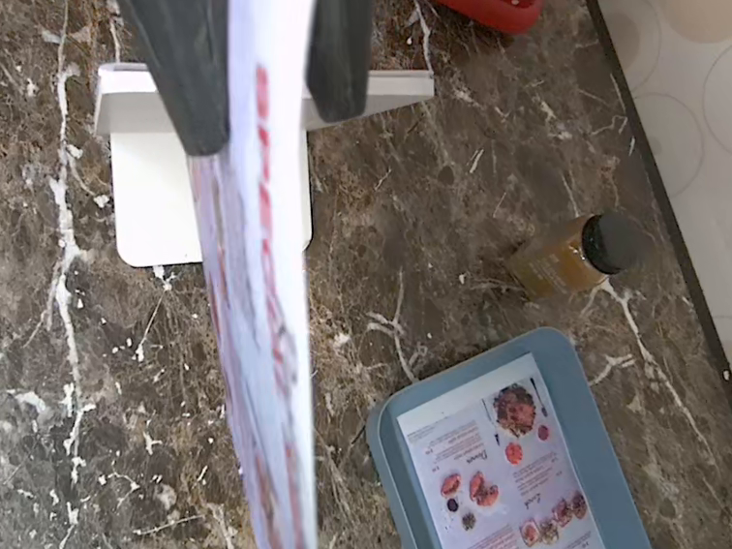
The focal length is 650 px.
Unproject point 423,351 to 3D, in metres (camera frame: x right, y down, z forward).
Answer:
(0.044, 0.057, 0.537)

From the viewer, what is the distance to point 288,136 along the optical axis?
3.56 inches

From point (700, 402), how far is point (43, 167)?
60.2cm

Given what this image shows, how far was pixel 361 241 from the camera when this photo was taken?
0.532 meters

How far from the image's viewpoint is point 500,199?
0.594 meters

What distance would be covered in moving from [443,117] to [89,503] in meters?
0.404

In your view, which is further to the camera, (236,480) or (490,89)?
(490,89)

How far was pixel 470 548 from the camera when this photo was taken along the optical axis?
518mm

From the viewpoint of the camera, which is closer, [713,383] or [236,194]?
[236,194]

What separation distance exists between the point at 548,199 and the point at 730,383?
255 mm

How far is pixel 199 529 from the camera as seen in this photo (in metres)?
0.447

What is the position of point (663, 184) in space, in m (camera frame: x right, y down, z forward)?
(0.304, -0.089, 0.696)

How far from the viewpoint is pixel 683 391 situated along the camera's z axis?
0.636 metres

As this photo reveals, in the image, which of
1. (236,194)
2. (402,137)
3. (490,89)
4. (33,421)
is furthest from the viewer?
(490,89)

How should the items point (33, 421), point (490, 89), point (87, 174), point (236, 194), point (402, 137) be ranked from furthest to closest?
point (490, 89) > point (402, 137) > point (87, 174) > point (33, 421) > point (236, 194)

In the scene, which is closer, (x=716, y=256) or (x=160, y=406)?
(x=160, y=406)

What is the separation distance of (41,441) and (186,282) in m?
0.137

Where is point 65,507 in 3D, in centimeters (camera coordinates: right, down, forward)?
(-19.7, 14.0, 41.7)

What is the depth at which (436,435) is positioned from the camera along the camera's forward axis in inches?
20.64

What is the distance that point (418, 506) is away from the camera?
0.512 meters

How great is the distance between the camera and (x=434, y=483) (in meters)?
0.516

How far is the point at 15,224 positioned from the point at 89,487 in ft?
0.571

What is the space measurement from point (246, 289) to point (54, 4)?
0.464m
